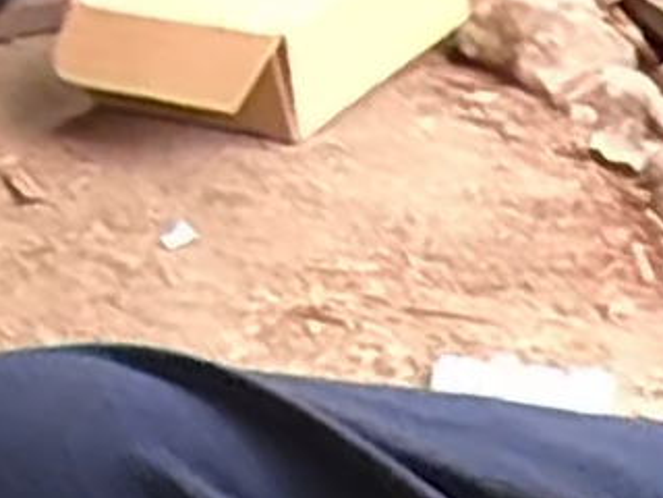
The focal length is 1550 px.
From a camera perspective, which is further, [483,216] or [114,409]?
[483,216]

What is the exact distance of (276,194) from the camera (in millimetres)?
1245

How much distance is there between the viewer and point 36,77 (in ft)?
5.151

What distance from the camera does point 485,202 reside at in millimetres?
1195

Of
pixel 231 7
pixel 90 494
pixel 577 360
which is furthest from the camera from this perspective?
pixel 231 7

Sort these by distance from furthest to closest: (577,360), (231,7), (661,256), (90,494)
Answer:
(231,7) > (661,256) > (577,360) > (90,494)

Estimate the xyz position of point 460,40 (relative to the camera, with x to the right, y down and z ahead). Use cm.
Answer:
(12.1, -19.5, 144.5)

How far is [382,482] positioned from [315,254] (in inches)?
33.71

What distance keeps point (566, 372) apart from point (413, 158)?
0.389 m

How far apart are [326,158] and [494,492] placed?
1.008m

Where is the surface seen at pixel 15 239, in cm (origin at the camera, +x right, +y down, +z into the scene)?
(-24.3, -0.8, 121.1)

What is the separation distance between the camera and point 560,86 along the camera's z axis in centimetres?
135.2

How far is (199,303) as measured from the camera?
3.638 ft

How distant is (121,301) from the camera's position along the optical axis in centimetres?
111.7

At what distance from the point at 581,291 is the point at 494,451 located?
0.770 metres

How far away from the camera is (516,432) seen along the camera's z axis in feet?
1.065

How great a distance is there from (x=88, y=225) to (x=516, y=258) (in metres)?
0.339

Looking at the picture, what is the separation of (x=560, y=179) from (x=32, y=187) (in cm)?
43.3

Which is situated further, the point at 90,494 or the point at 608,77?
the point at 608,77

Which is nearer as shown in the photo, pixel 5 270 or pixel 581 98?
pixel 5 270

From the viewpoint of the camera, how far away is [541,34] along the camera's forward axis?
4.556 ft

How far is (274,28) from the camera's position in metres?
1.303

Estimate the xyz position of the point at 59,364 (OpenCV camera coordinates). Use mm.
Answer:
(-54, 23, 311)
